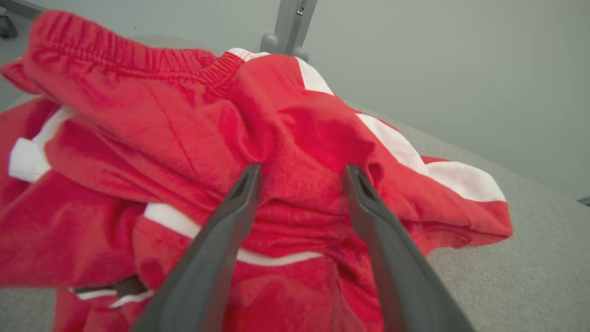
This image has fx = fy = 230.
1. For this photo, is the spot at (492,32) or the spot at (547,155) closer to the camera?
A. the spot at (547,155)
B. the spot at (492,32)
B. the spot at (492,32)
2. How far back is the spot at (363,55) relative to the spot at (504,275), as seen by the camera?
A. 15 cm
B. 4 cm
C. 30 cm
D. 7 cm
C. 30 cm
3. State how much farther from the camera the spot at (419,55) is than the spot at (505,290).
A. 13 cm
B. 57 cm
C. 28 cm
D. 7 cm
C. 28 cm
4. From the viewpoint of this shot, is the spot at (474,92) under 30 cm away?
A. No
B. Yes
A. No
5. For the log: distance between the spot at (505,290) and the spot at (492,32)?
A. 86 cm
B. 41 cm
B. 41 cm
